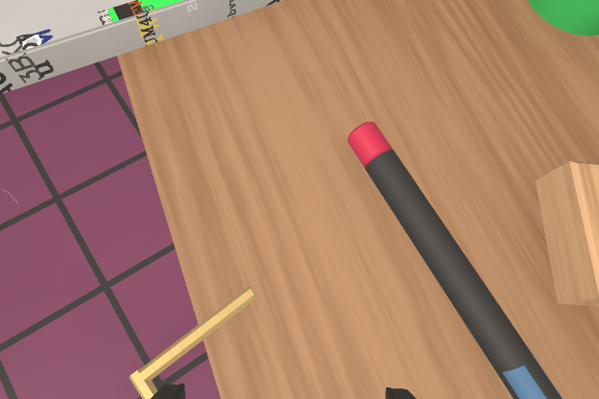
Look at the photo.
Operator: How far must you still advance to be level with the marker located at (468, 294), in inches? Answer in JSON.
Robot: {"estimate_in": 0.7}
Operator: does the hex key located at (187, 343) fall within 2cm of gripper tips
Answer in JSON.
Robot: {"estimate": false}
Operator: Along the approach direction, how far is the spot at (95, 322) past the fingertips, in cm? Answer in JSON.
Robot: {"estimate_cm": 1.3}
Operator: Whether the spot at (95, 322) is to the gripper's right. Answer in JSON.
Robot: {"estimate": false}
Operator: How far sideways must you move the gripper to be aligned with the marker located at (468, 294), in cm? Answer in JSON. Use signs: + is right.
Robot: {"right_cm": 5.9}
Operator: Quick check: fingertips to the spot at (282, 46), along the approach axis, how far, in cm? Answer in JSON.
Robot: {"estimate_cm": 7.0}
